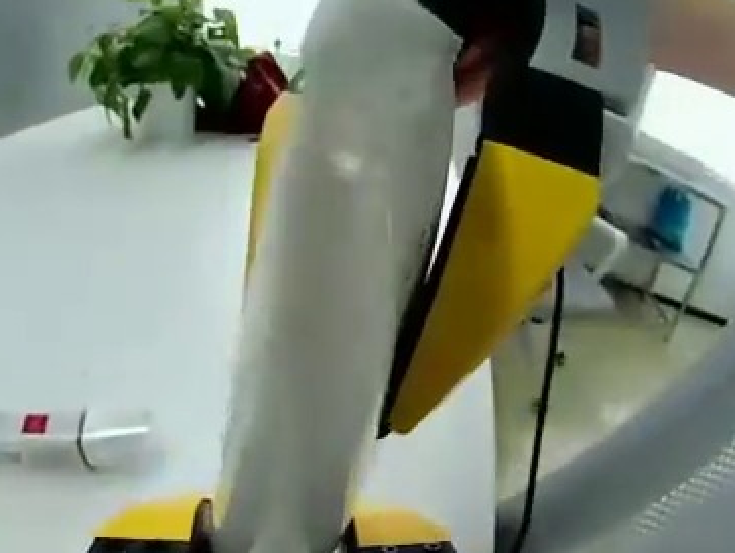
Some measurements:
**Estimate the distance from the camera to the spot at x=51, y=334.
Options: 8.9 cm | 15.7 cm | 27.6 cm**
27.6 cm

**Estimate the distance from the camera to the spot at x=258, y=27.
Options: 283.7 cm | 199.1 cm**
199.1 cm

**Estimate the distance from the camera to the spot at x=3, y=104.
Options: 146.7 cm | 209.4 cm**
209.4 cm

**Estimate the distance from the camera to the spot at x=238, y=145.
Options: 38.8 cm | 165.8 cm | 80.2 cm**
80.2 cm

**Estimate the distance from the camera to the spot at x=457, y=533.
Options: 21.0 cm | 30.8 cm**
21.0 cm

